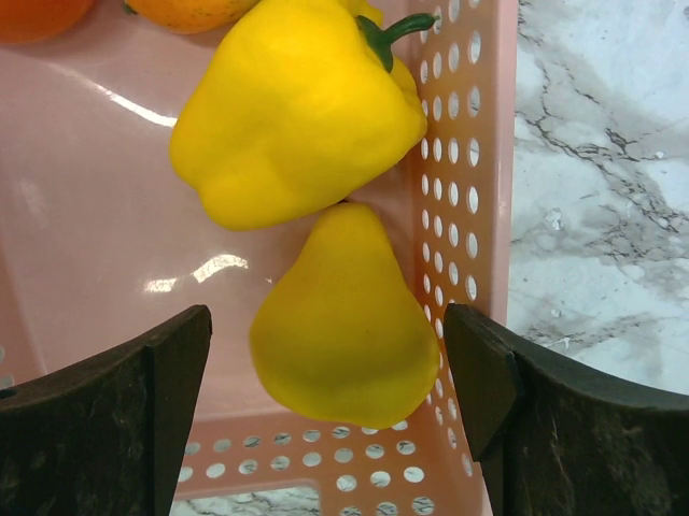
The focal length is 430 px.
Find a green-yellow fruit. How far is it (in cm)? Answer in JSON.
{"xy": [346, 352], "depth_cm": 14.2}
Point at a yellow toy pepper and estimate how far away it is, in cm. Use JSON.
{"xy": [303, 110], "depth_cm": 11.8}
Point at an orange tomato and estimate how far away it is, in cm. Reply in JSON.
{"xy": [27, 20], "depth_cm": 14.5}
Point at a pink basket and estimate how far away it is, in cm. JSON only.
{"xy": [111, 246], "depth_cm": 19.8}
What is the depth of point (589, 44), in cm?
19.2
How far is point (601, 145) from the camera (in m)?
0.206
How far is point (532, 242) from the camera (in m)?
0.216
